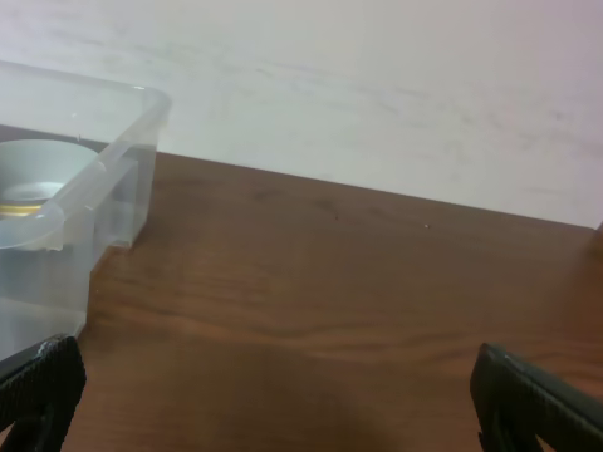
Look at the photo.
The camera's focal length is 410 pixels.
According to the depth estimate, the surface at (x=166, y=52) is 519 millimeters from the camera.
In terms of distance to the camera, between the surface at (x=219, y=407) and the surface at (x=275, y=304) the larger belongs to the surface at (x=275, y=304).
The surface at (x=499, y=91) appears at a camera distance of 562 millimeters.
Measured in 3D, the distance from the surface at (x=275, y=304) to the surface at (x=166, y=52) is 368 millimeters.
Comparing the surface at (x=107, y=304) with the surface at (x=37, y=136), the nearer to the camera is the surface at (x=107, y=304).
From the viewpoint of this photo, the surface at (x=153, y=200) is 478 millimeters away.
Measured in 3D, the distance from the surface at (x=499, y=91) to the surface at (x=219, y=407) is 529 millimeters.
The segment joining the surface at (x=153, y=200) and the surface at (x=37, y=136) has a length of 139 millimeters.
